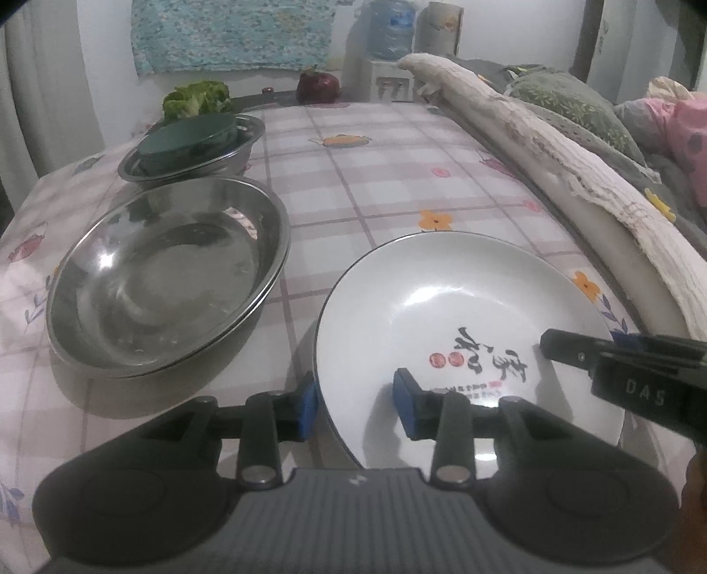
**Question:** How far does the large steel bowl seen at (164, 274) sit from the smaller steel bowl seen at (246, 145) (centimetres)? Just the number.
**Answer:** 14.8

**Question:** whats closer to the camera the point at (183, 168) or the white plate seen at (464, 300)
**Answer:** white plate seen at (464, 300)

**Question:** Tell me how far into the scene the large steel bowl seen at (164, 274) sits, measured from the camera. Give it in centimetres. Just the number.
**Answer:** 22.8

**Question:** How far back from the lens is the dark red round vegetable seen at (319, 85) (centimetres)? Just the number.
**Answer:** 58.7

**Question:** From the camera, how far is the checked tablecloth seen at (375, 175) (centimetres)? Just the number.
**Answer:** 33.4

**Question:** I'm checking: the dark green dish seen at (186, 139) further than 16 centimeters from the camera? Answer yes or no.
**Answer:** Yes.

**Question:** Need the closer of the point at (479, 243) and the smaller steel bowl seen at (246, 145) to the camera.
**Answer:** point at (479, 243)

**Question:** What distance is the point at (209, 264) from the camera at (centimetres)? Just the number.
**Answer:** 23.5

